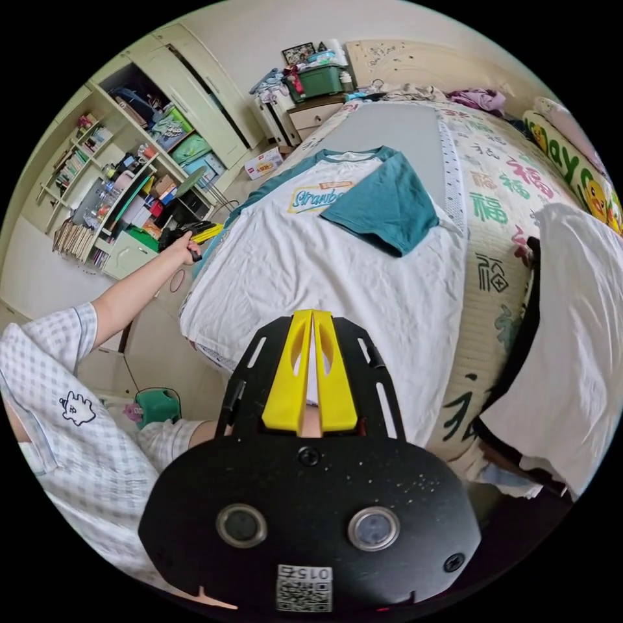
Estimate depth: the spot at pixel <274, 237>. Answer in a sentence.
The spot at pixel <274, 237> has a depth from the camera of 0.420 m.

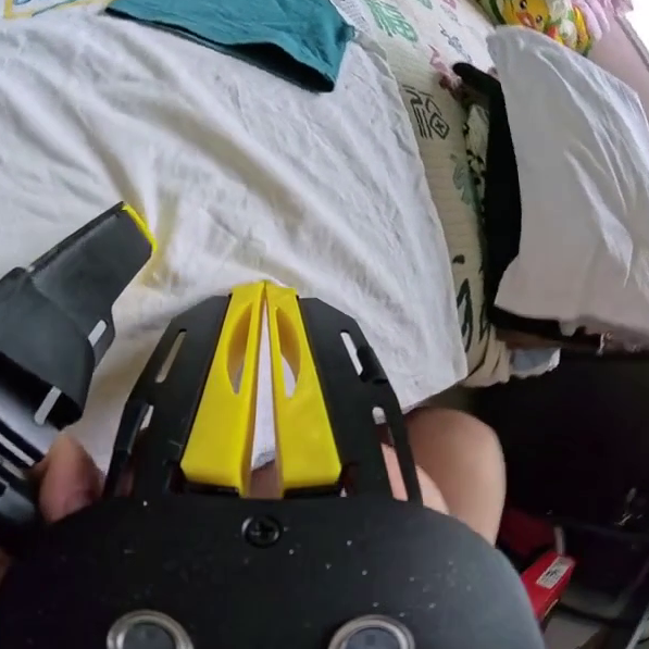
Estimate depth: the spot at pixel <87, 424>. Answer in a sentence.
The spot at pixel <87, 424> has a depth from the camera of 0.090 m.

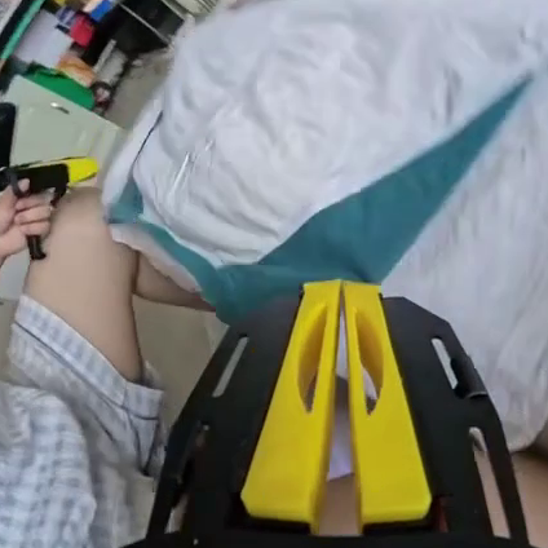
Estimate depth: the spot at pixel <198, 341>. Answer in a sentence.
The spot at pixel <198, 341> has a depth from the camera of 1.201 m.

